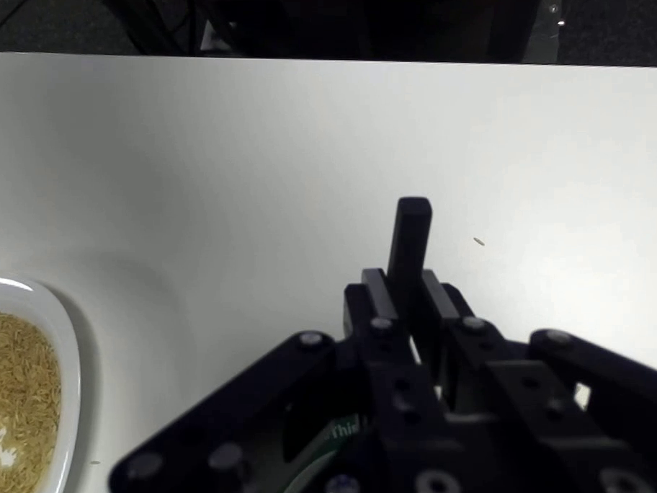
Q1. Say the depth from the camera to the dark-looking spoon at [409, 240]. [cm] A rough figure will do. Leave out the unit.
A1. 15

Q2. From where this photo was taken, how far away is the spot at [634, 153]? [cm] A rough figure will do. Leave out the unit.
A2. 32

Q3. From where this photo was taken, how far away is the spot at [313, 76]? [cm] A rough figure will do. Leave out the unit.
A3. 37

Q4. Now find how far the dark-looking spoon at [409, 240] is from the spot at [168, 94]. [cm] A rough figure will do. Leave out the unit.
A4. 31

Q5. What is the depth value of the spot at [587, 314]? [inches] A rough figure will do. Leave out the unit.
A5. 12

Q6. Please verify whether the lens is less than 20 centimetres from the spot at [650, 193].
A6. no

